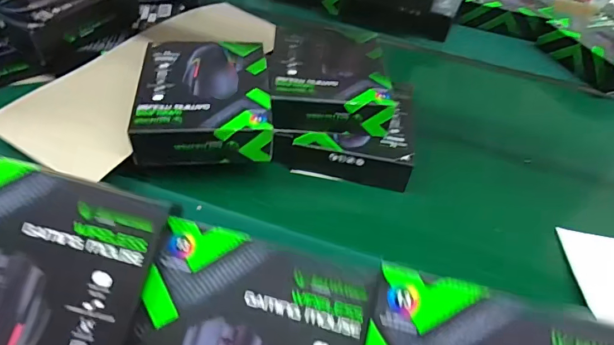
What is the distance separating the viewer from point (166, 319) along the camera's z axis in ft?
0.969

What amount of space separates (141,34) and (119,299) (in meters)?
0.511

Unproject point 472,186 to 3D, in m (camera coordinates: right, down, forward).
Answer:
(0.413, 0.034, 1.059)

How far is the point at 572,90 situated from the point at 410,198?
0.446 m

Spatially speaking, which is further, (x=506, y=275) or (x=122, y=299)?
(x=506, y=275)

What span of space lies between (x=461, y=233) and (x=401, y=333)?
89.1cm

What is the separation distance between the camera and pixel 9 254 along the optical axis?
0.285 meters

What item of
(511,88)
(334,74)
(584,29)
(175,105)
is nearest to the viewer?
(175,105)

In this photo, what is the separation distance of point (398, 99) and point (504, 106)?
0.478 m

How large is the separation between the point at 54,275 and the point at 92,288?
0.027 m

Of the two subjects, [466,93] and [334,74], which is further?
[466,93]

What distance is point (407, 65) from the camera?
3.418ft

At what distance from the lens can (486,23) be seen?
87.6 centimetres

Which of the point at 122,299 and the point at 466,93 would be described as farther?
the point at 466,93

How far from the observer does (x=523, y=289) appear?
0.994m

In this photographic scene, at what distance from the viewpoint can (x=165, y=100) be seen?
1.614ft

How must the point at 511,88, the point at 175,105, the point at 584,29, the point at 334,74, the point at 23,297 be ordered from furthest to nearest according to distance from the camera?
the point at 511,88 > the point at 584,29 > the point at 334,74 > the point at 175,105 > the point at 23,297

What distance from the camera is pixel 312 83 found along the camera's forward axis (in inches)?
21.33

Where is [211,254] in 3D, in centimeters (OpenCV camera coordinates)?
(-6.9, 5.9, 30.5)

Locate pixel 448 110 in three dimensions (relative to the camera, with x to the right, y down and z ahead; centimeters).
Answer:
(35.1, -15.4, 104.4)

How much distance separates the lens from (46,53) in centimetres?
59.9

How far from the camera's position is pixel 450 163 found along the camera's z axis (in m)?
1.079

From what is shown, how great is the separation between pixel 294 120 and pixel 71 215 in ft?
0.992
